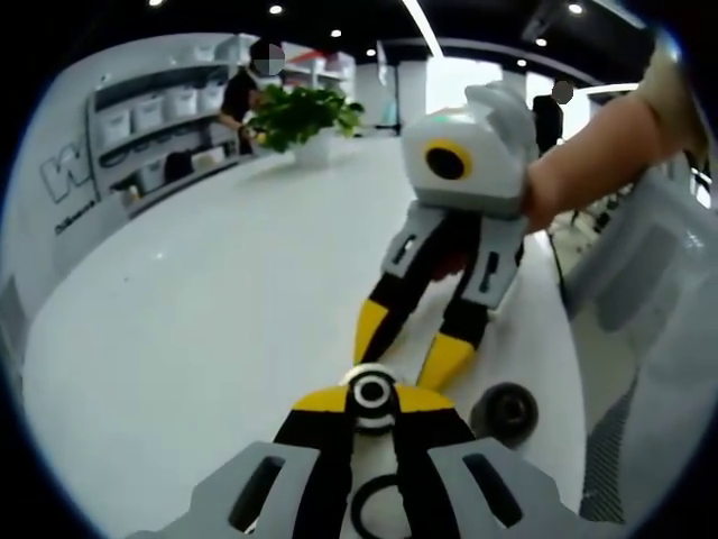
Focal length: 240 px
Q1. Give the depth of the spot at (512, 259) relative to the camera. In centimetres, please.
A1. Somewhere near 11.6 cm.

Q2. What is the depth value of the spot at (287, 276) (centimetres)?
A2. Approximately 23.9 cm.

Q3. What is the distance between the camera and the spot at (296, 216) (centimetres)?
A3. It's about 36.7 cm away.

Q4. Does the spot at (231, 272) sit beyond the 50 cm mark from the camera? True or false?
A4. false

